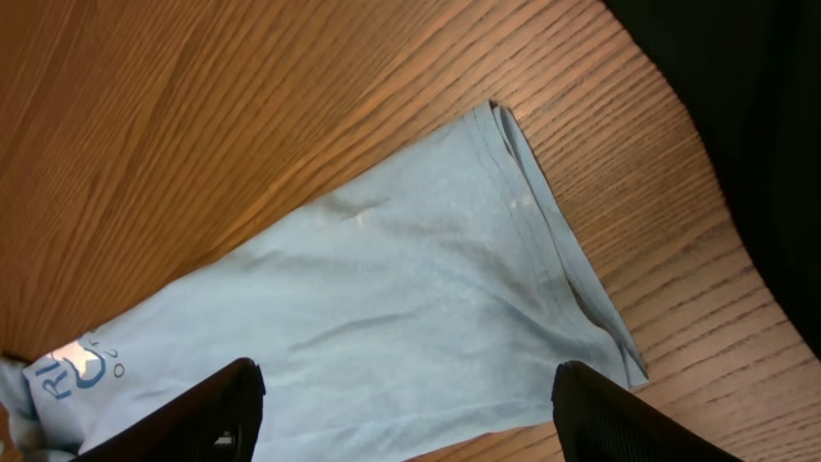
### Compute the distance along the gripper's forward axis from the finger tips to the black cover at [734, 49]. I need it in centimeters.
Roughly 12 centimeters.

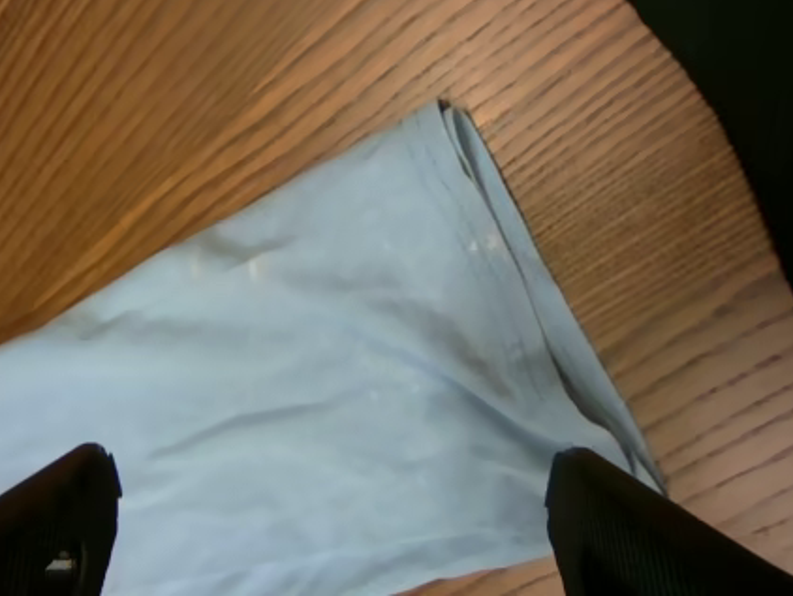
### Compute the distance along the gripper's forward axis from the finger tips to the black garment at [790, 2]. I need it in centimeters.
Roughly 13 centimeters.

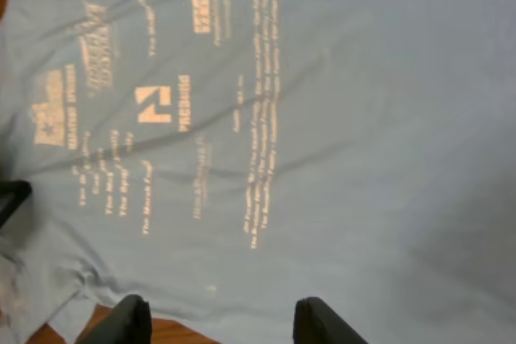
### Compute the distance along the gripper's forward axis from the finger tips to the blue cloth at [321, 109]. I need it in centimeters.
Roughly 27 centimeters.

